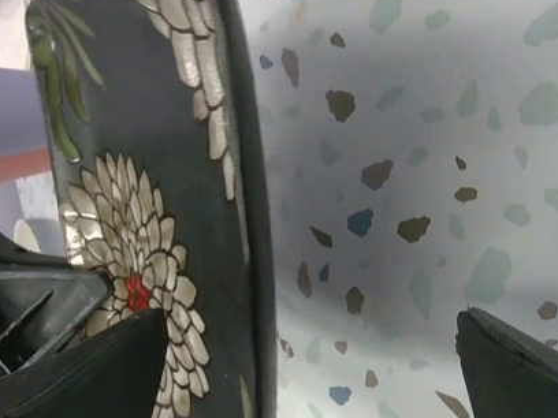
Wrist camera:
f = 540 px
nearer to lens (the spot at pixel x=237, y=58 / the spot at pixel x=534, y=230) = spot at pixel x=237, y=58
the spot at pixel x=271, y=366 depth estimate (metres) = 0.15
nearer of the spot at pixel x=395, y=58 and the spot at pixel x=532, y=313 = spot at pixel x=532, y=313
